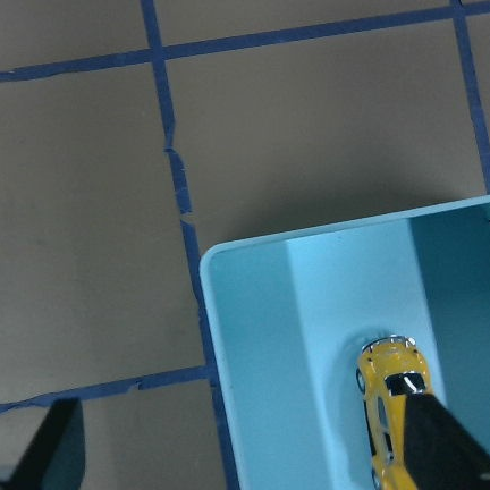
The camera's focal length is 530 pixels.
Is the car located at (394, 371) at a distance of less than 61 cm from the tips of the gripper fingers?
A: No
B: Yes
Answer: B
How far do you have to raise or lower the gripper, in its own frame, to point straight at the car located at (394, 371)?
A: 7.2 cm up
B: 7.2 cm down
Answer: B
